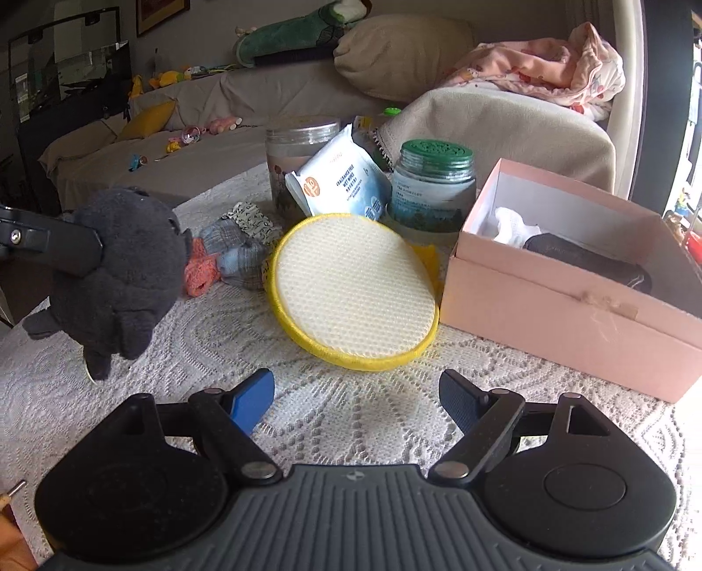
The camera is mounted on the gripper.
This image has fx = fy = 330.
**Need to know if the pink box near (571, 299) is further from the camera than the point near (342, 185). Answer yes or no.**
No

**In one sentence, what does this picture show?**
A robot gripper faces a cloth-covered table holding a round white pad with yellow edging, jars, a white and blue packet, a pink box and a dark plush toy, with a sofa behind.

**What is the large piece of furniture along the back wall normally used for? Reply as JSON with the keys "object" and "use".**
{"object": "sofa", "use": "sitting or lounging"}

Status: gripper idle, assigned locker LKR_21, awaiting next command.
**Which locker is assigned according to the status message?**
The assigned locker is LKR_21.

